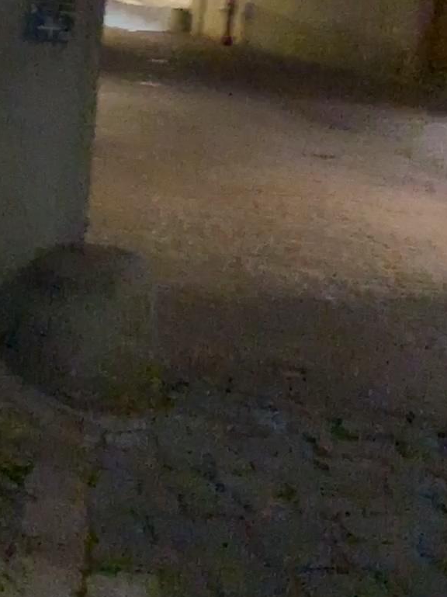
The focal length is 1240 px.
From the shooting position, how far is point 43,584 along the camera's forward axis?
269cm

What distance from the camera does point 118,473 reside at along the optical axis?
3324mm

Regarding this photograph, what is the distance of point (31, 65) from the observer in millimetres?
3563

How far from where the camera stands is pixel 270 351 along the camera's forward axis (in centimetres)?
450

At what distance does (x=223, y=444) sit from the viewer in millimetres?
3647

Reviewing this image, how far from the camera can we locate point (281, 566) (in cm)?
296

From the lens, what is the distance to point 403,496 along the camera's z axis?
342 cm
